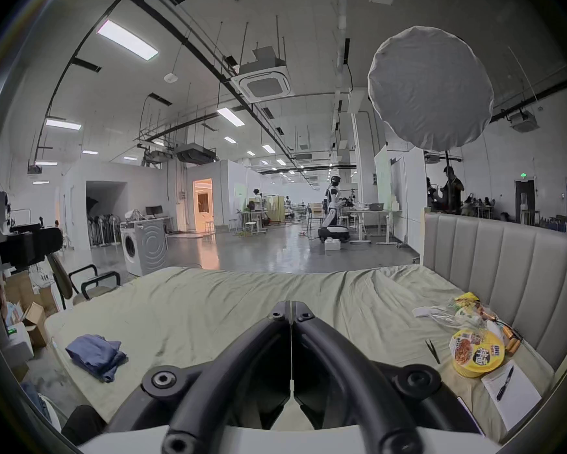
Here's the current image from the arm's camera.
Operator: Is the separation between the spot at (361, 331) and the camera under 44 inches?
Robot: Yes.
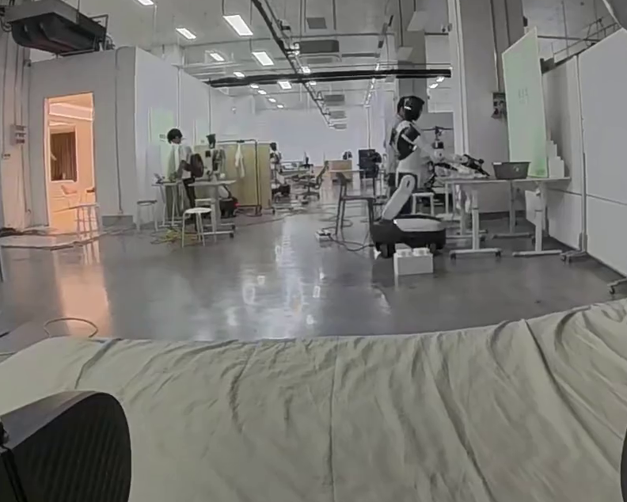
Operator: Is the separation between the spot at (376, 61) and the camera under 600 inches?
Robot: Yes.
